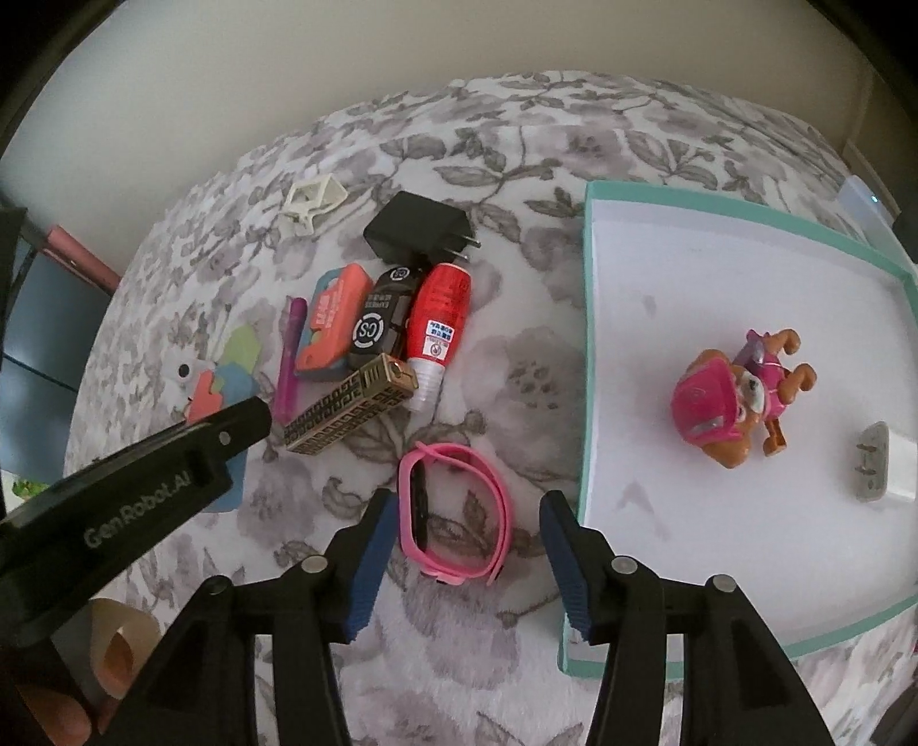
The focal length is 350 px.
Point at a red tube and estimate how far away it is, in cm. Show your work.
Location: (444, 296)
Opposite edges: (412, 410), (453, 264)
Span in pixels = sqrt((453 - 412)^2 + (410 - 264)^2) = 152 px
True span ≈ 7.6 cm
Distance from the camera = focal length * true span / span in pixels = 350 * 7.6 / 152 = 17.5 cm
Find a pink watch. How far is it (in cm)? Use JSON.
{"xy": [412, 490], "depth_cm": 15.8}
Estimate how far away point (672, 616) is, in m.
0.060
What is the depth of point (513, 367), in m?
0.169
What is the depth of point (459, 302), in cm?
17.3
